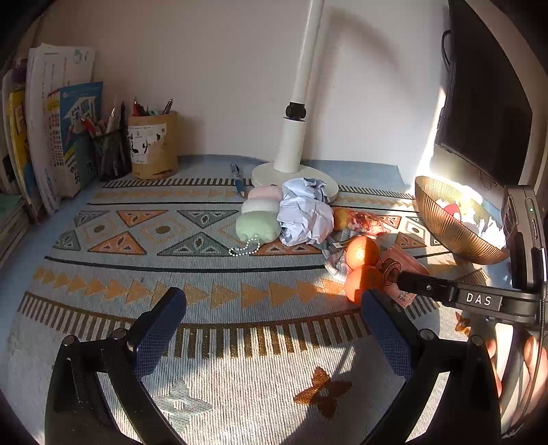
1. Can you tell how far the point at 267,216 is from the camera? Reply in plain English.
The camera is separated from the point at 267,216 by 22.8 cm.
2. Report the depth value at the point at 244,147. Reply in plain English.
From the viewpoint of this photo, the point at 244,147 is 42.2 cm away.
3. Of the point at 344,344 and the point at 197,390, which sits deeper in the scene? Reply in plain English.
Between the point at 344,344 and the point at 197,390, the object deeper in the scene is the point at 344,344.
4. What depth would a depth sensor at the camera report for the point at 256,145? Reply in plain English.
The camera sees the point at 256,145 at a depth of 42.5 cm.
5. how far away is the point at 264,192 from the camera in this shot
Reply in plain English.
The range from the camera to the point at 264,192 is 28.0 cm.
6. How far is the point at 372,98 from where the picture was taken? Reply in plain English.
Seen from the camera, the point at 372,98 lies at a depth of 38.0 cm.
